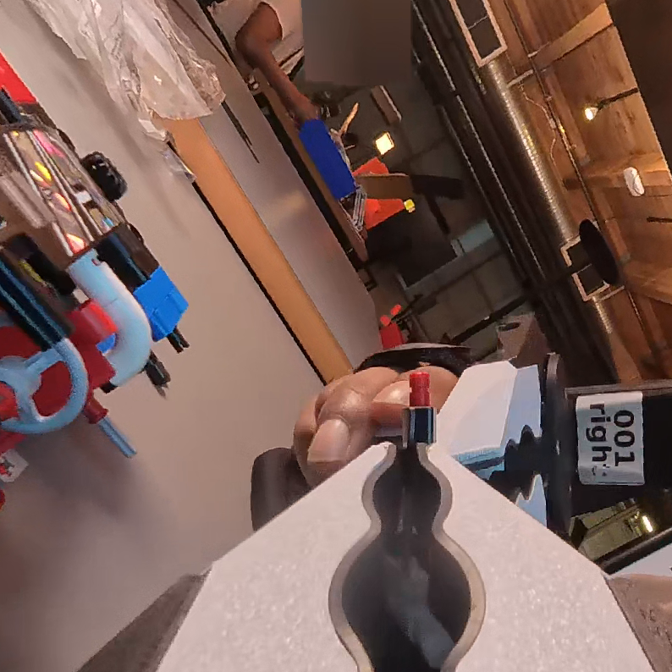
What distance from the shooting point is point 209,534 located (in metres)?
0.275

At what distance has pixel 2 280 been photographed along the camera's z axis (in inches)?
4.82

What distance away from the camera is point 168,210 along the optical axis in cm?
54.1

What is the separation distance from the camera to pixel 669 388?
0.264m

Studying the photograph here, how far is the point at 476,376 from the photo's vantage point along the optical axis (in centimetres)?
20.2

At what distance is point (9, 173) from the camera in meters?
0.136
